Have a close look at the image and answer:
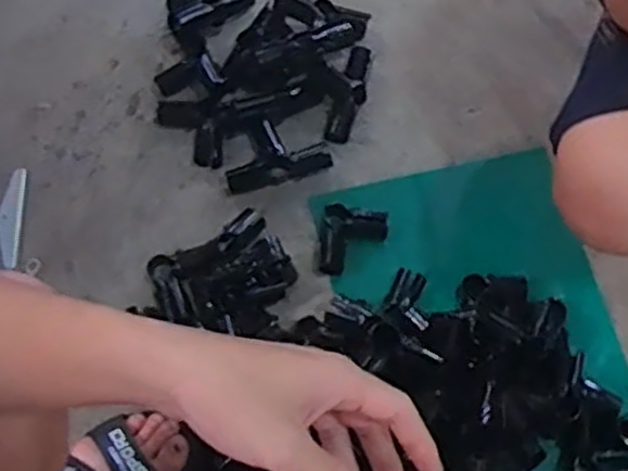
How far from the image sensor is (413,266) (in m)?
0.95

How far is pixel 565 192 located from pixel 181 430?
45.3 cm

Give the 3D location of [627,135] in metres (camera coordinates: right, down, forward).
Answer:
(0.256, -0.082, 0.631)

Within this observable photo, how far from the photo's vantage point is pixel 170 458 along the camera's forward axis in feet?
2.69

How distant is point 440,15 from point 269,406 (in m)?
0.80

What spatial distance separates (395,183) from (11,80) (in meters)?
0.50

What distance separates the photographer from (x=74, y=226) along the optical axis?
95.1 centimetres

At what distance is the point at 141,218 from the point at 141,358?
0.59 m

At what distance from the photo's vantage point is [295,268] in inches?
36.99

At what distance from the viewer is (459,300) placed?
0.91 m

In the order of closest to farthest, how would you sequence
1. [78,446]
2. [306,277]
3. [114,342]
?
[114,342]
[78,446]
[306,277]

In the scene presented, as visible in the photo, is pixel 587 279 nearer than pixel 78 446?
No

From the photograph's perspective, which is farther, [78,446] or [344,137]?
[344,137]

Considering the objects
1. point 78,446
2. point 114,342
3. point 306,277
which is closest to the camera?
point 114,342

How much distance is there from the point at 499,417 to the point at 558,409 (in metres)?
0.10

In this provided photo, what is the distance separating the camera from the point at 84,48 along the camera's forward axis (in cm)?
102.8

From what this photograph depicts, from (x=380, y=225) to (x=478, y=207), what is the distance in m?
0.13

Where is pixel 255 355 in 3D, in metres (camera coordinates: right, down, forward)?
(-0.030, 0.061, 0.402)

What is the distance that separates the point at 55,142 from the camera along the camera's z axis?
98.2cm

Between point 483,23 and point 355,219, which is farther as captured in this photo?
point 483,23

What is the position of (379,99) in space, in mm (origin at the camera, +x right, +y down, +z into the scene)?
(84, -176, 1013)

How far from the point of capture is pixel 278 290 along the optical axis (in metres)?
0.89

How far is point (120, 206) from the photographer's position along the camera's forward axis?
0.96 metres
